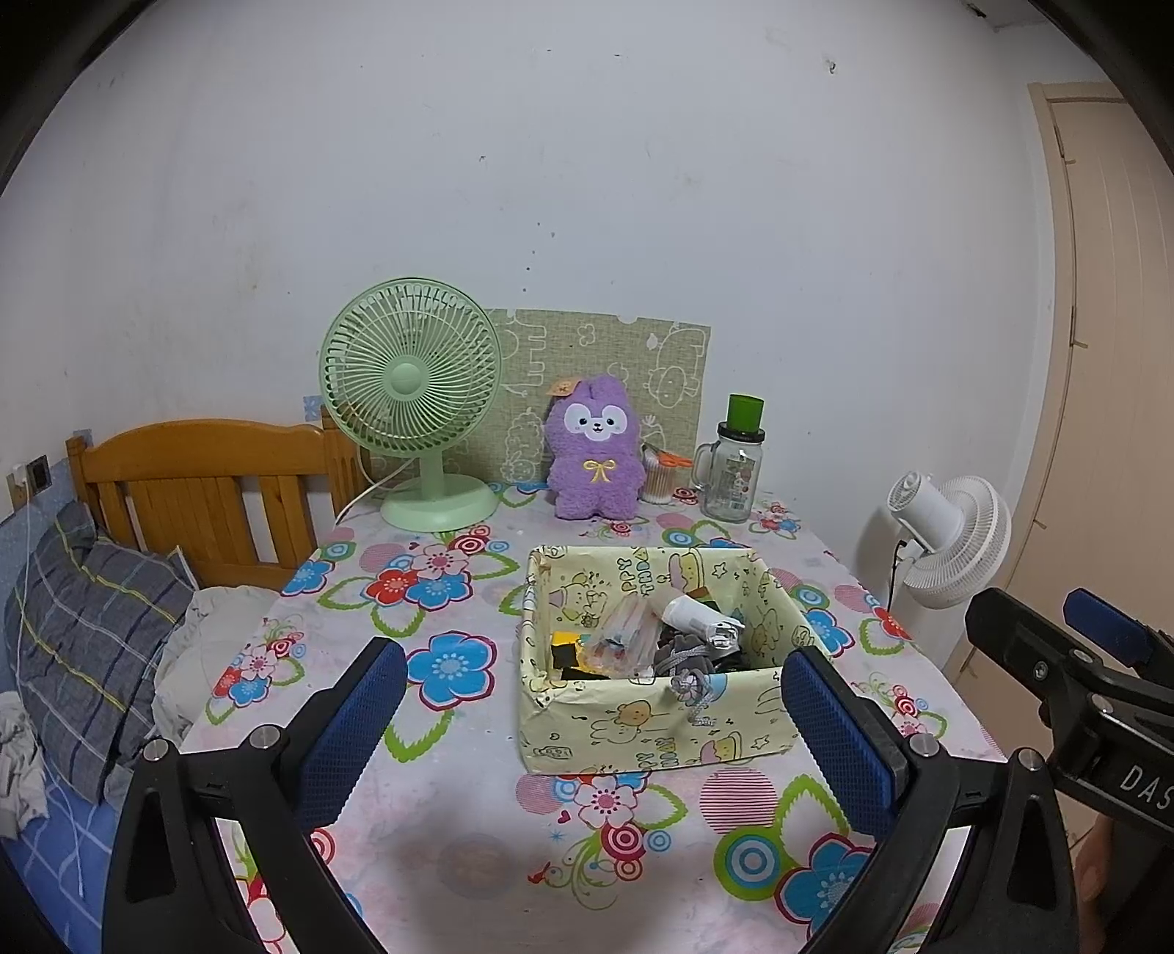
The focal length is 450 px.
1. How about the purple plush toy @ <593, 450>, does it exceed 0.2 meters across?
no
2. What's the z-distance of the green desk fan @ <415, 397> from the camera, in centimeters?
about 46.0 centimeters
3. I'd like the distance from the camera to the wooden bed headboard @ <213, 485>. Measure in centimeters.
about 64.9 centimeters
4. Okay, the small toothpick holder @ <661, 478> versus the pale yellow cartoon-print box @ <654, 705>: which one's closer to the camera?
the pale yellow cartoon-print box
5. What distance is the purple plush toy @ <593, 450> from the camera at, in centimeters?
about 62.2 centimeters
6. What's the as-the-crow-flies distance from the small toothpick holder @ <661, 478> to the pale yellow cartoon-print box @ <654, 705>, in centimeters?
about 48.7 centimeters
